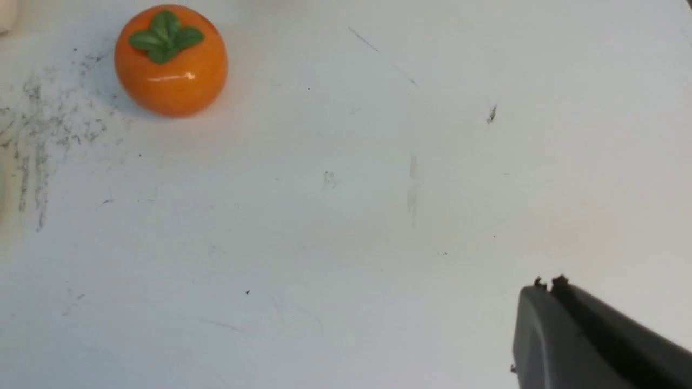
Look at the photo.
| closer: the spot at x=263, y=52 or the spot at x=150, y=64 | spot at x=150, y=64 |
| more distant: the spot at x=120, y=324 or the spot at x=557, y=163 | spot at x=557, y=163 |
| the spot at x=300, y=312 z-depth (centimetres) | 32.9 |
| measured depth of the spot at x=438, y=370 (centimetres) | 31.5 |
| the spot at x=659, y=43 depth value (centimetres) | 47.3 |
